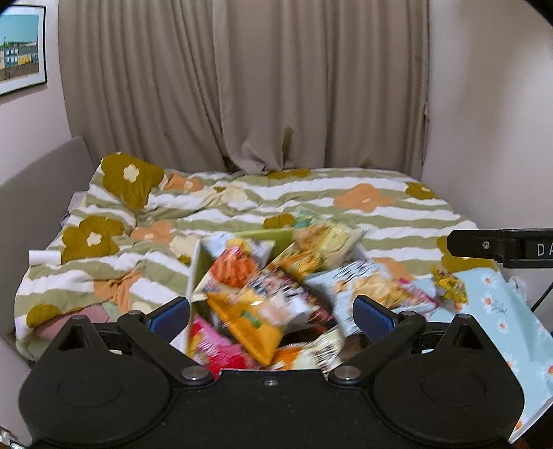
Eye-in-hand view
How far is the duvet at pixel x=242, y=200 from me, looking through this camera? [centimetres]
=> The duvet at pixel x=242, y=200 sits about 108.6 cm away.
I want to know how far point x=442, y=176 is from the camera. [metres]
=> About 1.224 m.
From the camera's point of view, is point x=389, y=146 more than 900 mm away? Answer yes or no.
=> Yes.
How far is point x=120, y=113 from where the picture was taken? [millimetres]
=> Point x=120, y=113 sits about 1135 mm away.
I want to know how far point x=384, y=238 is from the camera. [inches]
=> I'd say 34.9 in.
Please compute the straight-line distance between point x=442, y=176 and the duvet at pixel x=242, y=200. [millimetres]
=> I get 1144 mm.
